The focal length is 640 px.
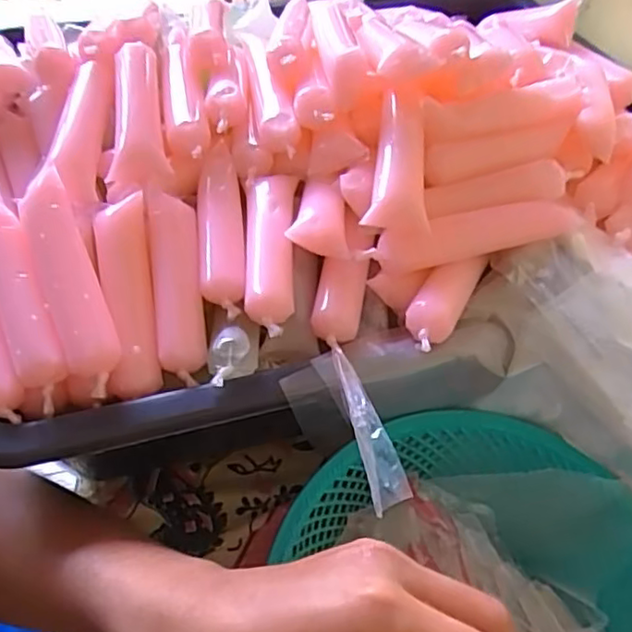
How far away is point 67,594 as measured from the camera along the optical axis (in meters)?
0.273

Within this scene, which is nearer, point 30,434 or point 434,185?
point 30,434

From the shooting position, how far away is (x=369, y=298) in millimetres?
358

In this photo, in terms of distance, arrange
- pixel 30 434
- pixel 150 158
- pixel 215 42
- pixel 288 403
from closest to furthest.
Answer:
1. pixel 30 434
2. pixel 288 403
3. pixel 150 158
4. pixel 215 42

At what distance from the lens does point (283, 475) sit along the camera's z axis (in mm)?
445

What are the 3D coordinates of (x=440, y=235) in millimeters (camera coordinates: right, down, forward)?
(69, -45, 356)

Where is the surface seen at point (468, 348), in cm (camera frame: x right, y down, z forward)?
(8.1, 1.7, 34.0)

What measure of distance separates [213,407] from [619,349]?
20.5 centimetres

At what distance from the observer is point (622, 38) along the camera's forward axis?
541 millimetres

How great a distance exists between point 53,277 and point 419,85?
0.228m

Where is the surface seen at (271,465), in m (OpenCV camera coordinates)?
(-0.032, 0.106, 0.448)

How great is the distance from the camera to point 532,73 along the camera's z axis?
0.420m

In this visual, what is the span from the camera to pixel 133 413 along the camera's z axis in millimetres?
304

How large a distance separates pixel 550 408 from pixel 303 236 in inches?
6.73

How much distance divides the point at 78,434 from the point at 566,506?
0.895ft

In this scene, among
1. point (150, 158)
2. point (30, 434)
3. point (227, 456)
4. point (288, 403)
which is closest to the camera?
point (30, 434)

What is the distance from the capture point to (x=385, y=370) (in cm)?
33.7

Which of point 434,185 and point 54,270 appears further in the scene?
point 434,185

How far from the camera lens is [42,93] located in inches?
16.13

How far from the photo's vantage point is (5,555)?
30.0 centimetres

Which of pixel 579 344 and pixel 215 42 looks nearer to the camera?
pixel 579 344

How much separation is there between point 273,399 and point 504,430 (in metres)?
0.138

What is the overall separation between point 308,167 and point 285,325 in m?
0.104
